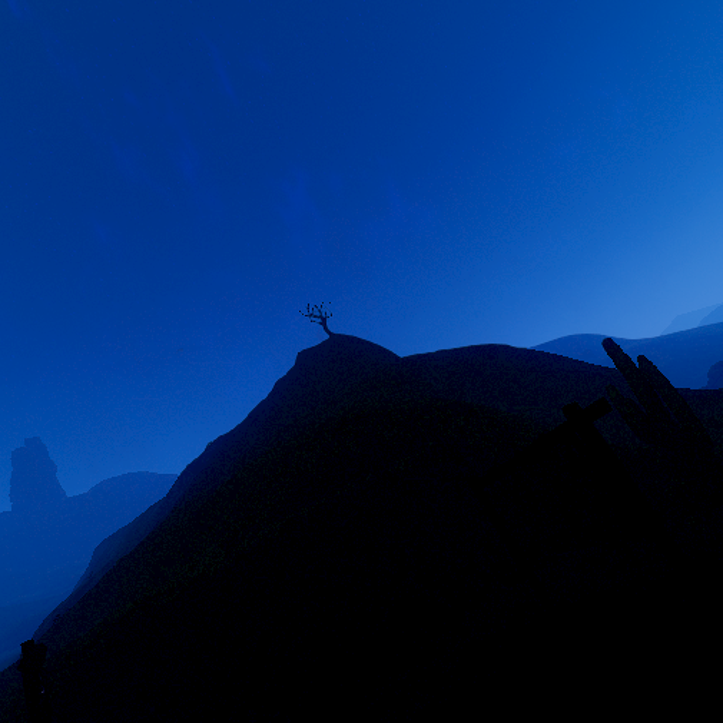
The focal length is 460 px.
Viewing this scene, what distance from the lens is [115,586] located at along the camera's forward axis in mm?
21361

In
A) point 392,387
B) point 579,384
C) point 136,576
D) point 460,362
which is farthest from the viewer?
point 460,362

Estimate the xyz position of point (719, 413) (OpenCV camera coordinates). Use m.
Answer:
(16.64, 2.49, 21.97)

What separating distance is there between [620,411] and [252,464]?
13335mm

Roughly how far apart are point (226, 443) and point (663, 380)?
117 ft

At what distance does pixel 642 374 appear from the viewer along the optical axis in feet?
42.2

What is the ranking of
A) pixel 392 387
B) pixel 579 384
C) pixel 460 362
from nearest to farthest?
pixel 392 387 → pixel 579 384 → pixel 460 362

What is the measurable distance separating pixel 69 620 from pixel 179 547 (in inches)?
418

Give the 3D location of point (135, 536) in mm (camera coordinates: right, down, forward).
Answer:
(-26055, 20037, 49948)

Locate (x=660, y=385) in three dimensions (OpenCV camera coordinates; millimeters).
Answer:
(7659, 672, 12105)

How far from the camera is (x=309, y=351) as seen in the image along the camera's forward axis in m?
42.8

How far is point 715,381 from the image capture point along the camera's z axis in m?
74.2

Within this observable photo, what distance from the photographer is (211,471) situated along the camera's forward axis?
117 ft

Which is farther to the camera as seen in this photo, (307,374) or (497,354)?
(307,374)

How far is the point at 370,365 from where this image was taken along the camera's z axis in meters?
36.0

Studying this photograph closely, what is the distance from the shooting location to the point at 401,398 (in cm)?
2000

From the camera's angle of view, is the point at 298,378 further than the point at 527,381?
Yes

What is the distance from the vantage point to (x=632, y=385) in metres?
12.9

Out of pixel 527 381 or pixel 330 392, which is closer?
pixel 527 381

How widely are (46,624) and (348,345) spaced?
36837mm

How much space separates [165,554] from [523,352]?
26239mm

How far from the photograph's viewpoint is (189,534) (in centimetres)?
1758

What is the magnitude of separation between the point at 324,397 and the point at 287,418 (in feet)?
10.7
